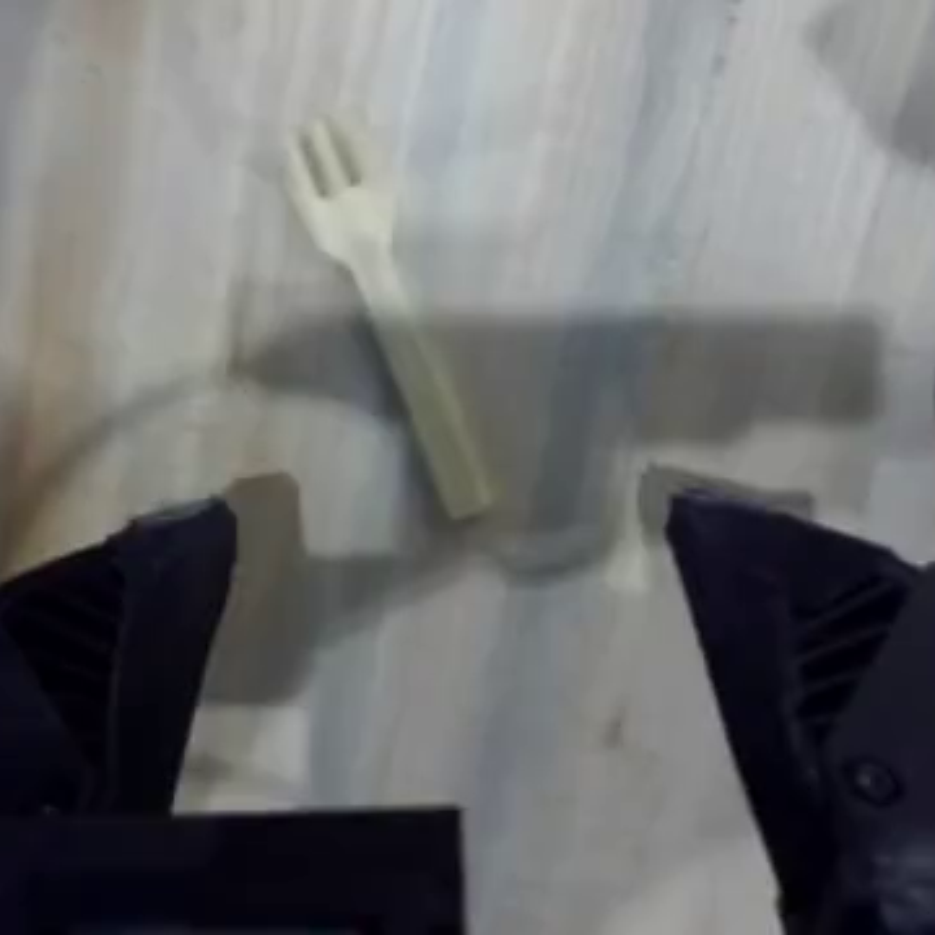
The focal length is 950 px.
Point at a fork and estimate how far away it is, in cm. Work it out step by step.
Position in the image: (390, 310)
Edge pixels: (306, 124), (477, 514)
Size in pixels = √((477 - 306)² + (514 - 124)²) = 426 px
Physical size ≈ 11.4 cm
Depth = focal length × physical size / size in pixels = 950 × 11.4 / 426 = 25.4 cm
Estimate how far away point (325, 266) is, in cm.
25.7
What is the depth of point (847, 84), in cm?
23.8
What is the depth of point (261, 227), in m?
0.257
